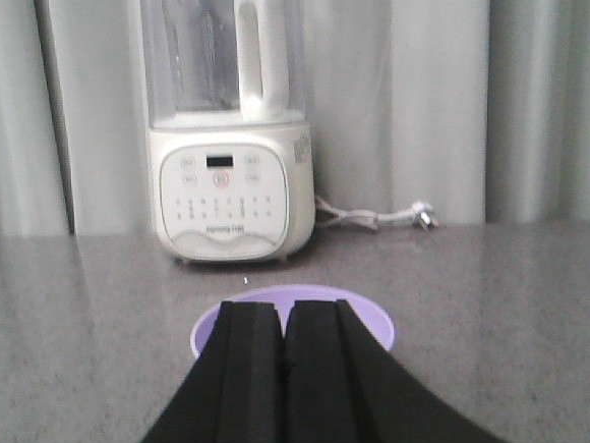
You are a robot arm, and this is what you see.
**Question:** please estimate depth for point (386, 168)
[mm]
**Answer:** ~753 mm

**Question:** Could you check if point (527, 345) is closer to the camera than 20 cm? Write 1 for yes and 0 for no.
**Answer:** 0

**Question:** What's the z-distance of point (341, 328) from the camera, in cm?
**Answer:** ~10.2 cm

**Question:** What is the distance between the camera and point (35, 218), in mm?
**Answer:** ~793 mm

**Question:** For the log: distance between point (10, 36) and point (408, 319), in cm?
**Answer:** ~67.2 cm

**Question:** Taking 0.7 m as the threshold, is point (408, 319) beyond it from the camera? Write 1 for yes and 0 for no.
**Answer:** 0

